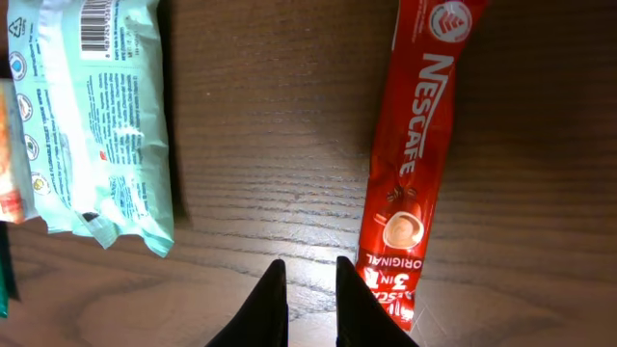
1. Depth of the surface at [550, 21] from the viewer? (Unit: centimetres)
11.4 cm
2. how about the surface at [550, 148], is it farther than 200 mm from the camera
nope
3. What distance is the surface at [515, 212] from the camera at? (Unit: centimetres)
13.0 cm
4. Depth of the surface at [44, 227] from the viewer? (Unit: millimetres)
195 mm
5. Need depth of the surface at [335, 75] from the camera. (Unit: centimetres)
13.5 cm
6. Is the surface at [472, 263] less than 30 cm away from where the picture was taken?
yep
